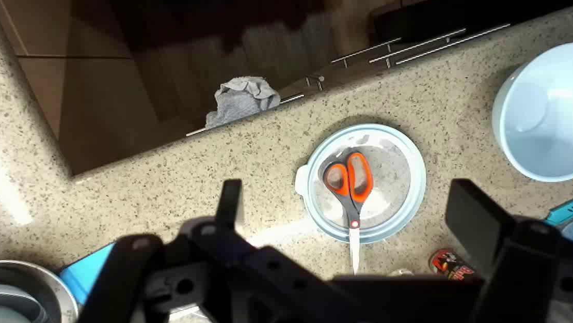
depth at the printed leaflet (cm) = Can't see any printed leaflet
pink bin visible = Nope
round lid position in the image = <416, 178>
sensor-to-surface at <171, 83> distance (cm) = 130
